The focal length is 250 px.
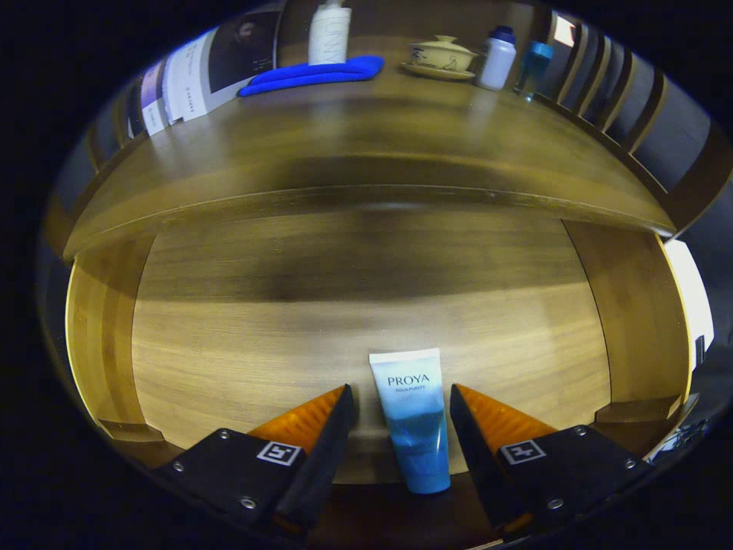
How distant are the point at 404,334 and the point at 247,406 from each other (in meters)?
0.139

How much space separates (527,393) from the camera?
0.142 metres

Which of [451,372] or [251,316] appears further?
[251,316]

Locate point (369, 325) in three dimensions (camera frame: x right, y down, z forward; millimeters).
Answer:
(2, 41, 176)

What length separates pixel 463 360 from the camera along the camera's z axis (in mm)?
159

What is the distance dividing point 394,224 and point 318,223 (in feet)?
0.223

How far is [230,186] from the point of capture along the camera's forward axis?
0.271 ft

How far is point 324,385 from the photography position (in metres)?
0.158

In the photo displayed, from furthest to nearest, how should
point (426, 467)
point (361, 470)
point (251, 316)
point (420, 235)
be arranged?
point (420, 235) > point (251, 316) > point (361, 470) > point (426, 467)

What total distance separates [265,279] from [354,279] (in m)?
0.075

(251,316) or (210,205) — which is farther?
(251,316)

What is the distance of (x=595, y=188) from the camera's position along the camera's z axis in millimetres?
86

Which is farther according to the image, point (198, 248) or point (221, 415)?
point (198, 248)

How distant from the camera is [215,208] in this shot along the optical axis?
80 millimetres

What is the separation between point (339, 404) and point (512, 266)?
0.608ft

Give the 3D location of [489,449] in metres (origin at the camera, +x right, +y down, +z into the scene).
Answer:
(0.045, 0.079, 0.065)

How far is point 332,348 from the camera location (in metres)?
0.169

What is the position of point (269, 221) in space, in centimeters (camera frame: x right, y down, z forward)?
(-9.4, -5.8, 22.4)

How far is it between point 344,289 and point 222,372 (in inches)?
5.04

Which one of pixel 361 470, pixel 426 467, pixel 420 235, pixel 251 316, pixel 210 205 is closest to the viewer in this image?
pixel 210 205

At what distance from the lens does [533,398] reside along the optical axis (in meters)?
0.139

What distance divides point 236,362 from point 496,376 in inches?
7.82

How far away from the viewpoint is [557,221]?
0.217 m
